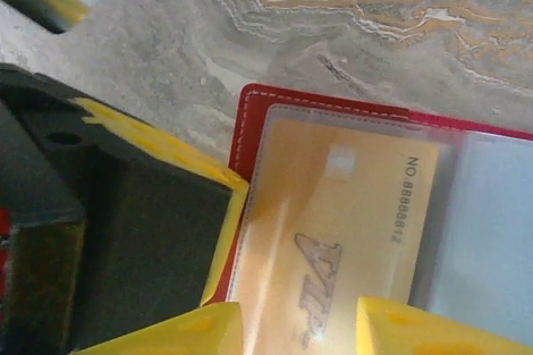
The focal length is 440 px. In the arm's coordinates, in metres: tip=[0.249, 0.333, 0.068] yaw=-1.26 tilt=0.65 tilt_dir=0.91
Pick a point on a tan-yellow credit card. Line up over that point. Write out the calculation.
Tan-yellow credit card: at (336, 214)
Spot straight below the gripper: (355, 281)
Error right in the image ≈ -0.005 m
Error up in the image ≈ 0.020 m
Image right, in the arm's axes = (cos(yaw), sin(yaw)) = (cos(-1.26), sin(-1.26)) = (0.306, -0.952)
Image up, in the arm's axes = (-sin(yaw), cos(yaw)) = (0.952, 0.306)
Move = error right × image right + error up × image up = -0.005 × (0.306, -0.952) + 0.020 × (0.952, 0.306) = (0.018, 0.011) m
Goal = tip + move = (0.249, 0.333) + (0.018, 0.011) = (0.267, 0.344) m
Distance to move = √(0.018² + 0.011²) = 0.021 m
Lined up before the move (within 0.02 m)? 0.021 ≥ 0.02, so no
